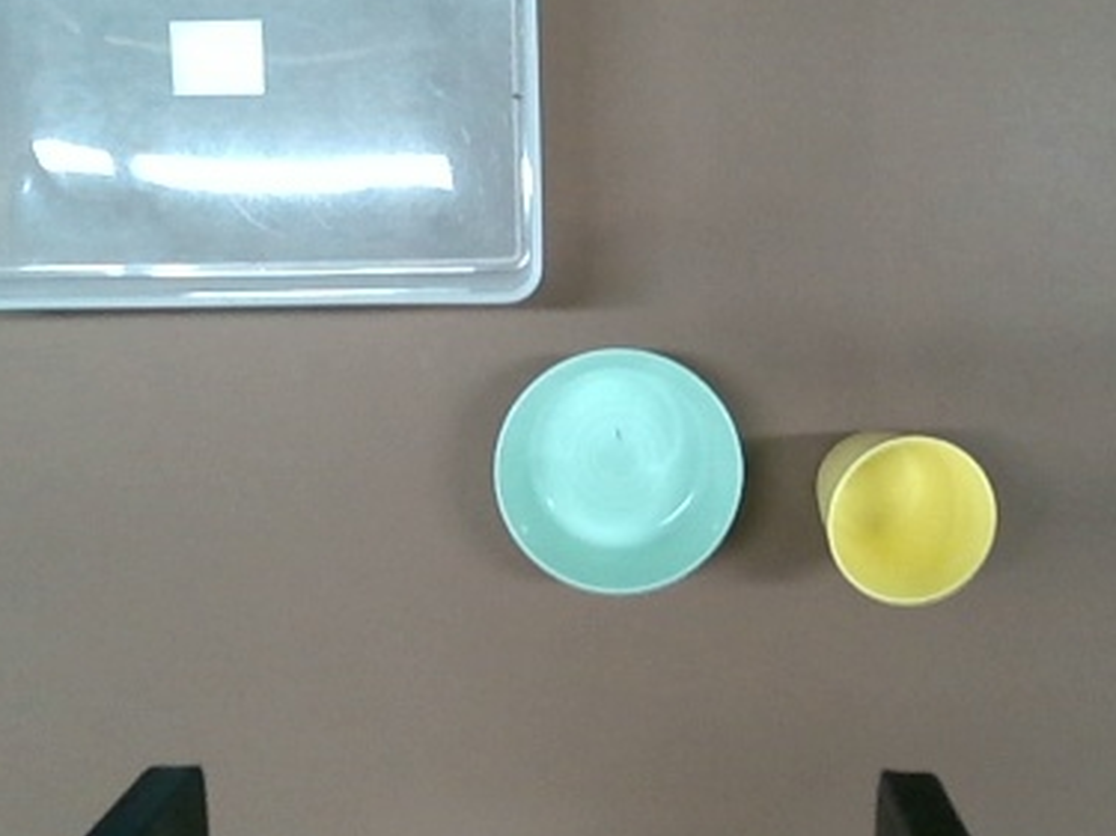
[request] Relative to the yellow cup, is steering to the right a move toward or away from it?
[reply] toward
[request] If someone accidentally deleted half the image and the yellow cup survived, which half went, left or right?
[reply] left
